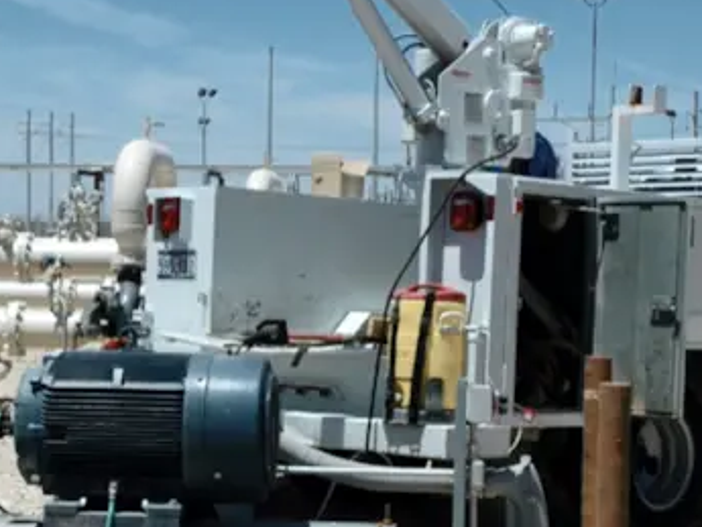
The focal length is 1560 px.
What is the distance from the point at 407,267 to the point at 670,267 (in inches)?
55.6

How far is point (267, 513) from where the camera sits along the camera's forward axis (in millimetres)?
8651

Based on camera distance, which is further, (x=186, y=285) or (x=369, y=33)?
(x=369, y=33)

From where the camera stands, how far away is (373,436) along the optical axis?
24.2ft

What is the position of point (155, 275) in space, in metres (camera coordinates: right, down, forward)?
(-1.03, 0.06, 8.15)

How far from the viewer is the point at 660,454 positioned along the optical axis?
8.93 meters

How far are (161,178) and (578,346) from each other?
354 inches

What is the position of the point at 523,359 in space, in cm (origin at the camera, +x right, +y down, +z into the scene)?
(93, 52, 845)

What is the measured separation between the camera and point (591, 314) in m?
8.34

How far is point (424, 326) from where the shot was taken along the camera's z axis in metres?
7.06

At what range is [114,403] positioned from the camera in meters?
6.18

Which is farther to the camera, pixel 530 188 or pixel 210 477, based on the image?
pixel 530 188

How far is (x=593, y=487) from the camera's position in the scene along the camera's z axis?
671 centimetres

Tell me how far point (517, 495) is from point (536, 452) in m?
1.89

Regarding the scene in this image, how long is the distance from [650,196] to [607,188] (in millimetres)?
834

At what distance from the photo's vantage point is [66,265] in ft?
51.1

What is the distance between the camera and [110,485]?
6246mm

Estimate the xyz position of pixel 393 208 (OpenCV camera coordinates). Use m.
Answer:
(0.24, -0.31, 8.83)

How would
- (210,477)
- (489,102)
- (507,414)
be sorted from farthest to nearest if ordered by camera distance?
1. (489,102)
2. (507,414)
3. (210,477)

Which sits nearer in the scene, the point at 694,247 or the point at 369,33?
the point at 694,247

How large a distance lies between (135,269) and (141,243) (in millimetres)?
4018

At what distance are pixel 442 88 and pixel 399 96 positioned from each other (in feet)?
1.42

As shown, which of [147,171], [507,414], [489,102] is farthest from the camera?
[147,171]
